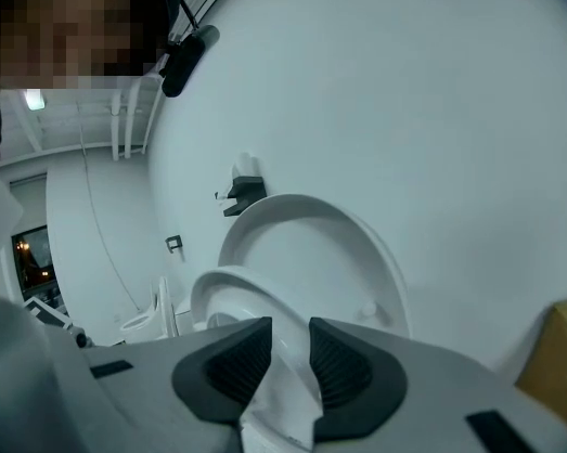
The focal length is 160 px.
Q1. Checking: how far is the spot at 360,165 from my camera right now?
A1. 32.9 cm

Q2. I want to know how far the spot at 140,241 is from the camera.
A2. 186.6 cm

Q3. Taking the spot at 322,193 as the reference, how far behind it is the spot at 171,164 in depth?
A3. 76.1 cm

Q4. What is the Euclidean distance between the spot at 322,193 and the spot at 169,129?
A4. 147.3 cm

